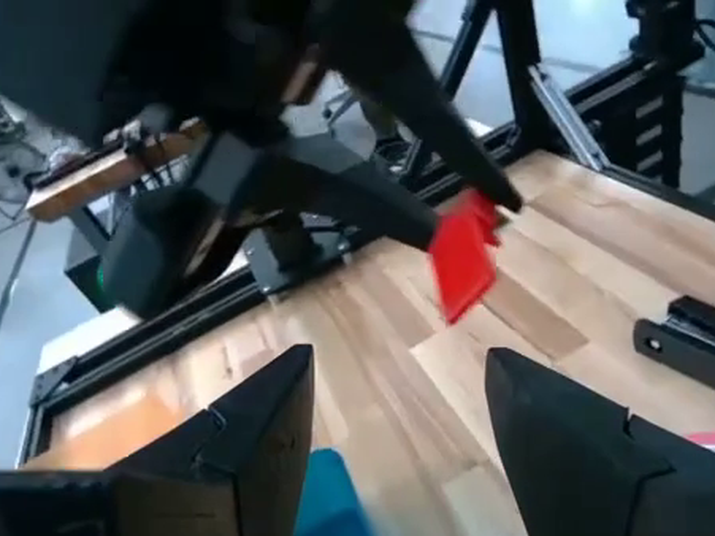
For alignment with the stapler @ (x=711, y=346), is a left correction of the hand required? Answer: No.
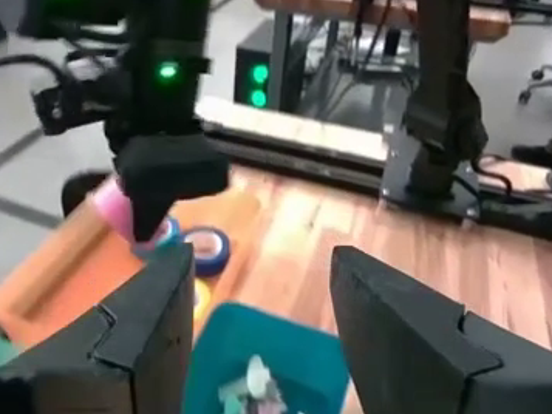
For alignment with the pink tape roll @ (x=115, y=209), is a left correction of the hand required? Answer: Yes.
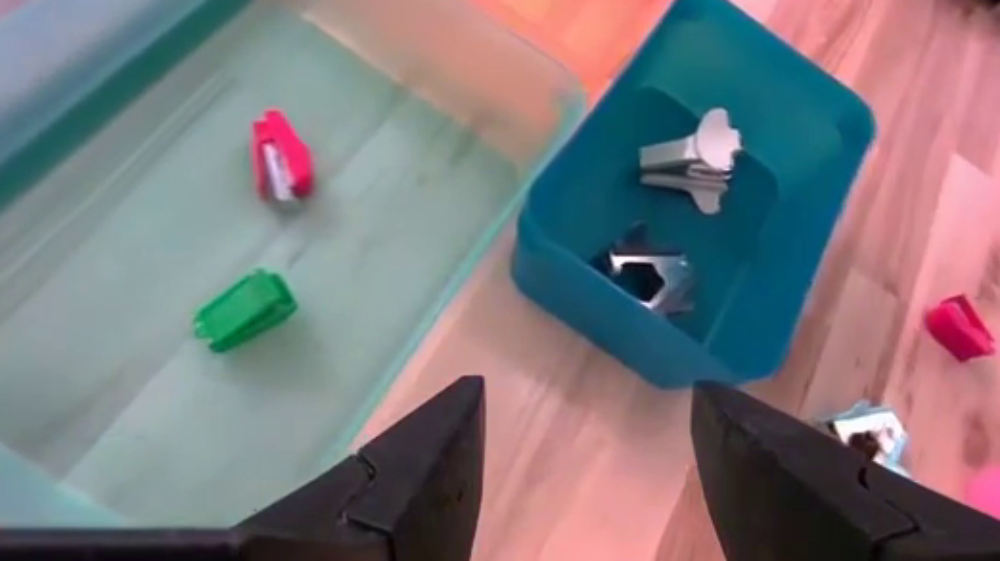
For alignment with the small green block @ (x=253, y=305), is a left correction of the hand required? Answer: Yes.
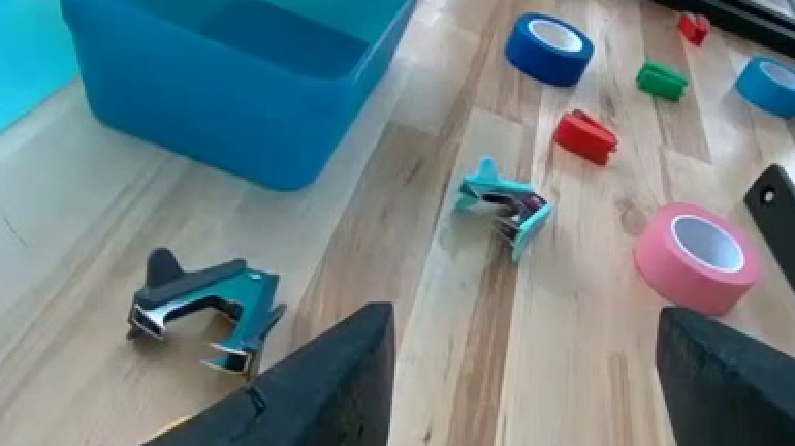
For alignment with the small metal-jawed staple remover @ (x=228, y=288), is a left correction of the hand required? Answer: Yes.
